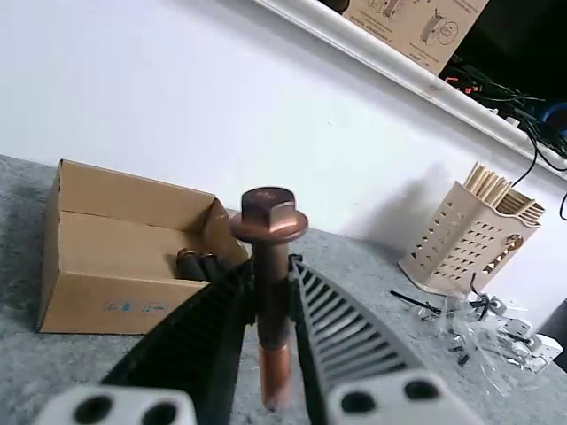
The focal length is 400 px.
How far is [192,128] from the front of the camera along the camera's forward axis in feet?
1.502

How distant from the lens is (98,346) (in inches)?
10.43

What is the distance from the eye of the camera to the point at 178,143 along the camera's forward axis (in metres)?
0.460

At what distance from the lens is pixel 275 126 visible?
0.494 meters

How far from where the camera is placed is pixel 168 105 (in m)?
0.435

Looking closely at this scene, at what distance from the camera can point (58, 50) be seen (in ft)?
1.218

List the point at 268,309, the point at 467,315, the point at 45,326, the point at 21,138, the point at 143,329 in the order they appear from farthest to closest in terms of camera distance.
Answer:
the point at 467,315, the point at 21,138, the point at 143,329, the point at 45,326, the point at 268,309

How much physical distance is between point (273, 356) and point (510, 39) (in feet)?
2.303

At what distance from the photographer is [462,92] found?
59.9 cm

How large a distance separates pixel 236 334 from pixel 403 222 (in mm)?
606

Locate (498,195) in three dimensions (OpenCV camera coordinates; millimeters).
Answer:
(322, -25, 604)

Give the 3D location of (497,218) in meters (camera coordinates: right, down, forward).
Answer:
(0.300, 0.009, 0.567)

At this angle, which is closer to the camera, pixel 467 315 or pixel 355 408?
pixel 355 408

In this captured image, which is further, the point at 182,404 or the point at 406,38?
the point at 406,38

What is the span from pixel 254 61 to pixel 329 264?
0.273m

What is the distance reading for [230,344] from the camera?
0.098 metres

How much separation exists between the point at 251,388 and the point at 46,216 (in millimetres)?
218
